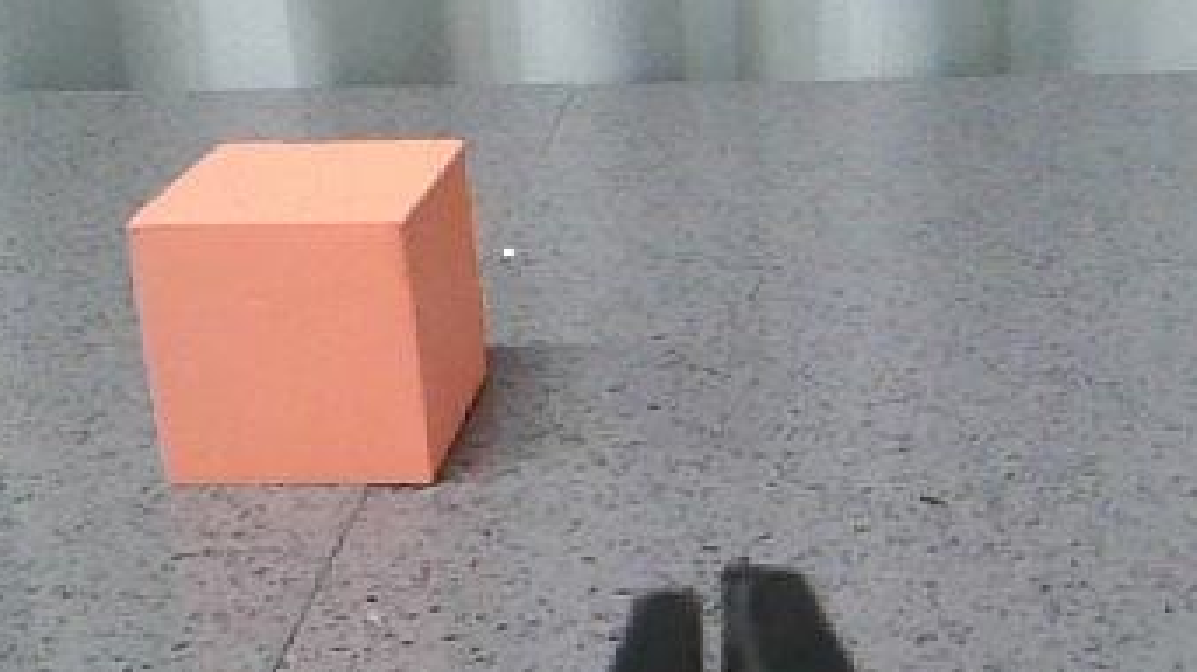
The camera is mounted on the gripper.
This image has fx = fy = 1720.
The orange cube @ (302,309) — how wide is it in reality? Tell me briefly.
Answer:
Approximately 82 mm.
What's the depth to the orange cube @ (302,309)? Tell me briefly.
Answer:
Somewhere near 370 mm.
